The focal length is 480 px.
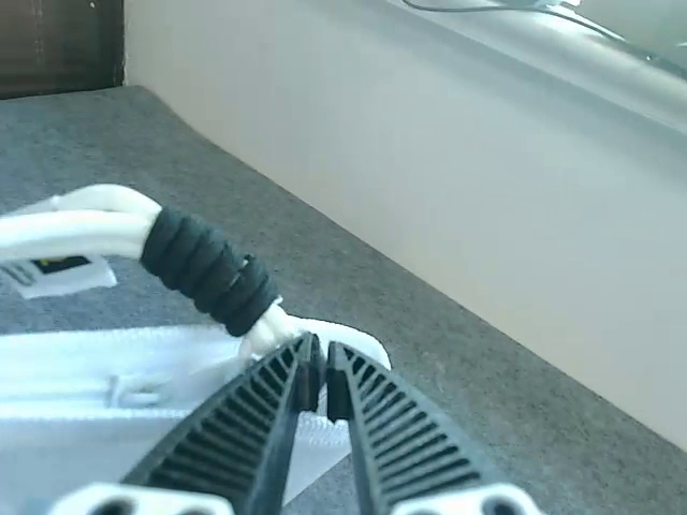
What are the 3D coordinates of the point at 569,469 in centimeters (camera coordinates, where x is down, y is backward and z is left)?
(15.6, -35.9, -15.8)

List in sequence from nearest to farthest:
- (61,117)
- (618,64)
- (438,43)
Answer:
1. (618,64)
2. (438,43)
3. (61,117)

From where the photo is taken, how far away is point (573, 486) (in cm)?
35.0

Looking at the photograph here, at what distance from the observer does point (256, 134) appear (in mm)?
578

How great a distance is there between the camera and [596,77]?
35.8 cm

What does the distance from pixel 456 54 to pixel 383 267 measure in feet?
0.659

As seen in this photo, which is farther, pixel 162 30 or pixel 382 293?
pixel 162 30

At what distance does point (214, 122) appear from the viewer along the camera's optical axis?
1.989 feet

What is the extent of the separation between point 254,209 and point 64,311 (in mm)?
197

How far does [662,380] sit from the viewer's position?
42.2 centimetres

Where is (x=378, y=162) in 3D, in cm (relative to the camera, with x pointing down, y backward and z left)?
(-9.9, -50.1, -2.3)

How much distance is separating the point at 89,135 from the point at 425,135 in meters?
0.345

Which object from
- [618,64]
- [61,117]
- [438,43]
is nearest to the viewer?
[618,64]

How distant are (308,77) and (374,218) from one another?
0.531 feet

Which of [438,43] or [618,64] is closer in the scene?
[618,64]

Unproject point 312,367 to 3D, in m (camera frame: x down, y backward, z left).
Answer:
(0.027, -0.121, 0.011)

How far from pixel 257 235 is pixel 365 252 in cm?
10.7

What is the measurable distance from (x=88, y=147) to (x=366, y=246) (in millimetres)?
296

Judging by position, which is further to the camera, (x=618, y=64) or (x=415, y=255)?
(x=415, y=255)

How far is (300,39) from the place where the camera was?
490mm

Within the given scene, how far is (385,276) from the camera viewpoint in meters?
0.465

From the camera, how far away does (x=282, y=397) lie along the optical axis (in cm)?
10.3

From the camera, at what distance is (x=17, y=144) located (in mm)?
463
